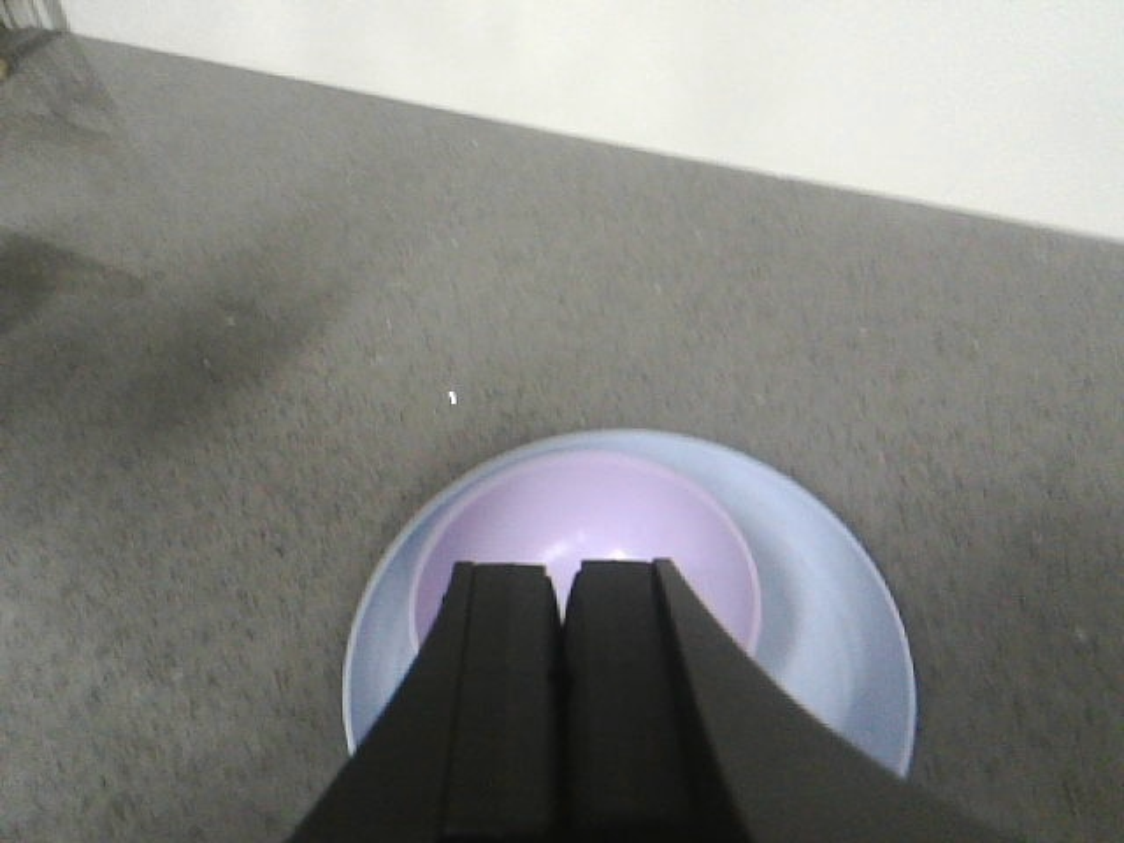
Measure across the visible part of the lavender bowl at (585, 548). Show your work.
Physical span ≈ 13.0 cm
Edge pixels: (423, 546), (748, 552)
Apparent span = √((748 − 423)² + (552 − 546)²) = 325 px
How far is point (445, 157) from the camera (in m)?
0.664
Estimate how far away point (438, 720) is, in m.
0.081
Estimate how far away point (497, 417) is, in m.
0.477
